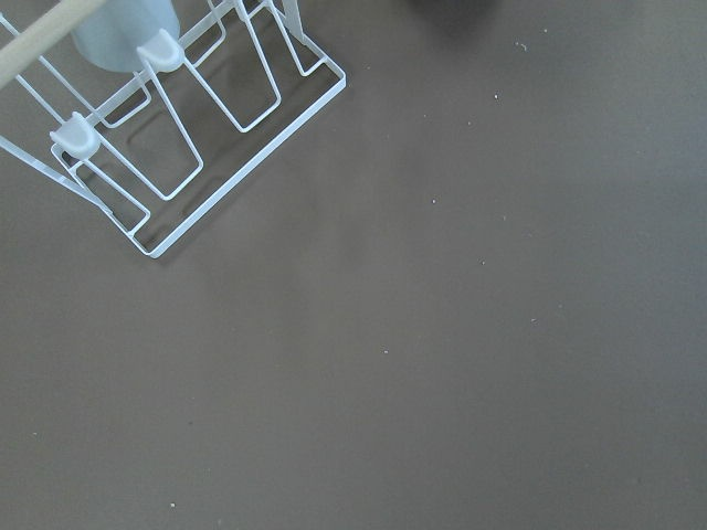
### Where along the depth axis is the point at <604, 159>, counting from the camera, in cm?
43.9 centimetres

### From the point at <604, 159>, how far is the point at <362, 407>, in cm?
29.2 centimetres

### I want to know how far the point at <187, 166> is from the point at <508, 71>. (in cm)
29.3 centimetres

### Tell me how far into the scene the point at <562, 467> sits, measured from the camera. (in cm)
39.7 centimetres

